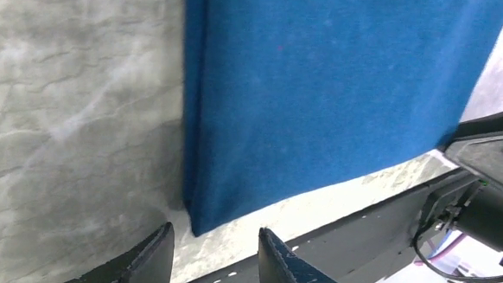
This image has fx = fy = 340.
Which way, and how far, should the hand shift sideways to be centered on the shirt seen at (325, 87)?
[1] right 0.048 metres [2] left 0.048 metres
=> 1
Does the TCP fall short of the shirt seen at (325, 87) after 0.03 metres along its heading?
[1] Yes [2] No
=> 1
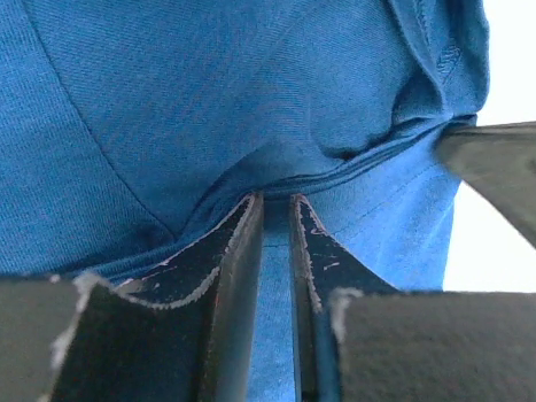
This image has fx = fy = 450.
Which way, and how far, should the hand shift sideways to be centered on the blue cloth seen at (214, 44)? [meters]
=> Left 0.015 metres
